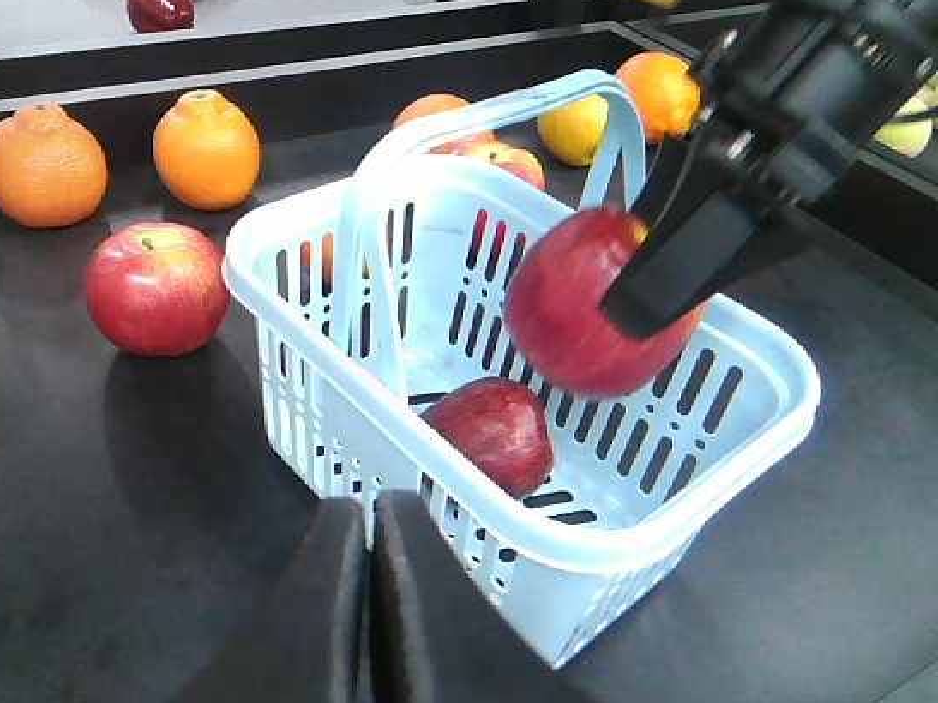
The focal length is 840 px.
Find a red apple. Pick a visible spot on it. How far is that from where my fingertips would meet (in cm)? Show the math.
Where the fingertips would meet: pixel (369, 558), depth ≈ 12.0 cm
Red apple: pixel (158, 297), depth ≈ 54.1 cm
Forward = object depth - fingertip depth = 54.1 - 12.0 = 42.1 cm
Right of the fingertips ≈ -13.4 cm
Down from the fingertips ≈ -6.3 cm
Distance = √(forward² + right² + down²) = √(42.1² + (-13.4)² + (-6.3)²) = 44.6 cm
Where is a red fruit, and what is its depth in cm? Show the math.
Pixel: (494, 419)
Edge pixels: (456, 387), (551, 469)
Apparent size = √((551 - 456)² + (469 - 387)²) = 125 px
Physical size ≈ 7.1 cm
Distance from the camera = focal length × physical size / apparent size = 840 × 7.1 / 125 = 47.7 cm
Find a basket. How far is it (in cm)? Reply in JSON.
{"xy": [647, 477], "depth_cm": 51.3}
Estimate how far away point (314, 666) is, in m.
0.074
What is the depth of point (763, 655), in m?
0.449
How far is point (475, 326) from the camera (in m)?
0.586
